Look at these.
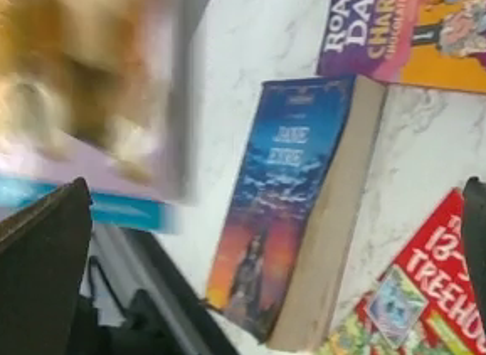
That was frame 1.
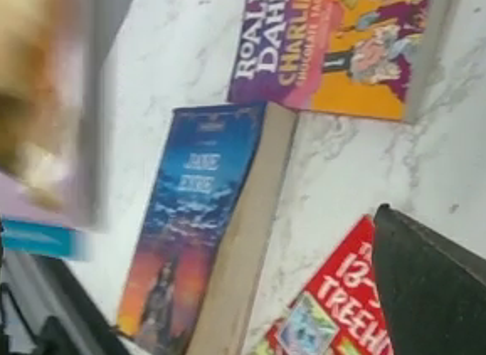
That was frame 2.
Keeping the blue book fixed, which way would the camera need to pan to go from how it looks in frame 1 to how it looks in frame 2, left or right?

Right.

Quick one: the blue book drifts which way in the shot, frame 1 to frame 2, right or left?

Left.

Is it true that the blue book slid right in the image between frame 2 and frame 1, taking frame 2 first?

Yes.

